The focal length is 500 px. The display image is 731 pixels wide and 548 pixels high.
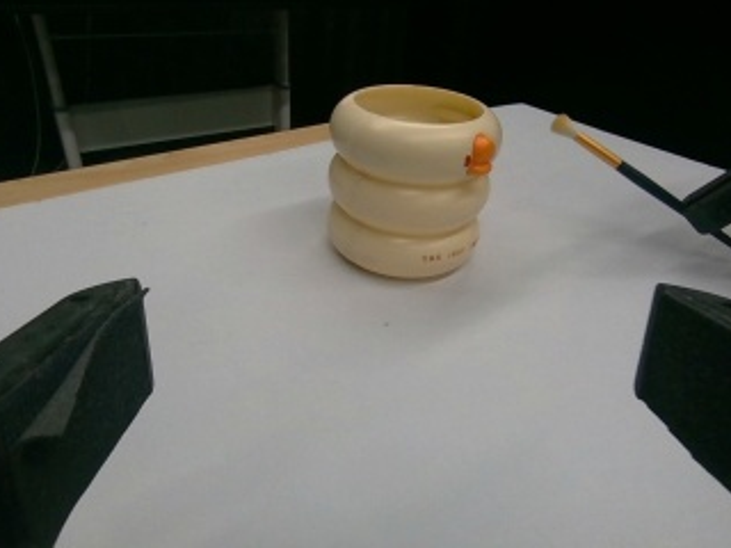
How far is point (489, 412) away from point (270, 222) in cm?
21.1

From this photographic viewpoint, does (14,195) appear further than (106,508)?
Yes

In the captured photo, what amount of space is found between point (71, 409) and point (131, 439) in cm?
16.3

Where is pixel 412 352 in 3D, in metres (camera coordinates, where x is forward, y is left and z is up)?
(0.266, -0.025, -0.042)

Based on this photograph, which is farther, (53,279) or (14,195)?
(14,195)

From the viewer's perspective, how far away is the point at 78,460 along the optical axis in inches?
2.56

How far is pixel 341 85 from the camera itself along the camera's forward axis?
223.0 centimetres

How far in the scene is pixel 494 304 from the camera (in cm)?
30.6

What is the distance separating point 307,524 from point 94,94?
5.407 feet

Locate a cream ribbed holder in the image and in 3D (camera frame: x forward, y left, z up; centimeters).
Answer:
(412, 179), at (27.4, -2.5, 5.2)

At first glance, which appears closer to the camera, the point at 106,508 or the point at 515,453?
the point at 106,508

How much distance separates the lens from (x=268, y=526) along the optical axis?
18.1cm

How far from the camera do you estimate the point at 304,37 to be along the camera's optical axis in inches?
78.01

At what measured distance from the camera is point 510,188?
1.477 ft

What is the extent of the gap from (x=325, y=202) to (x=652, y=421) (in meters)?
0.267

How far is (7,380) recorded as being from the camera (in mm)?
54

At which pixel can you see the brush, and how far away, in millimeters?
[613,165], 347 millimeters

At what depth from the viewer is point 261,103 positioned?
180.6 centimetres

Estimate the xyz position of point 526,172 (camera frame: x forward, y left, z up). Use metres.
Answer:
(0.487, -0.155, 0.098)
